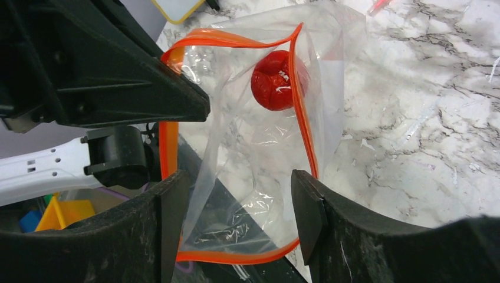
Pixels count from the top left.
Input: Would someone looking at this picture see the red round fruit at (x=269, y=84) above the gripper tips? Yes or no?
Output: yes
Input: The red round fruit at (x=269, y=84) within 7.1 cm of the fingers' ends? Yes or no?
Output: no
